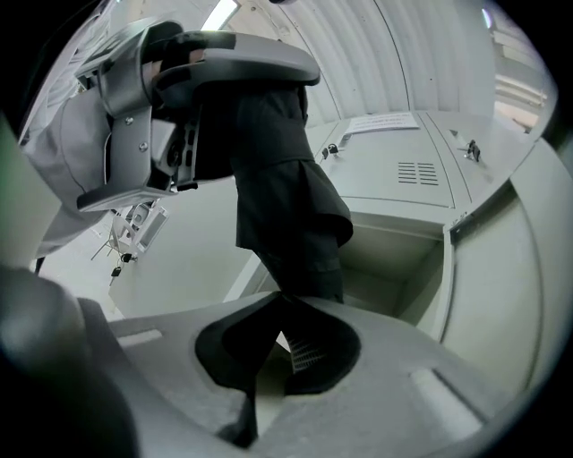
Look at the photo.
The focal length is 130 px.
Estimate, in the real 3D scene, the distance from the surface at (335, 120) to the surface at (394, 252). In m, please.
about 1.63 m

The surface at (371, 247) vs the surface at (397, 240): is the first one nearer the camera? (yes/no)
no

For this image, determine the depth of the surface at (366, 231). In m, please.
about 0.22 m

What is the depth value of the surface at (355, 115) in m?
about 1.08 m

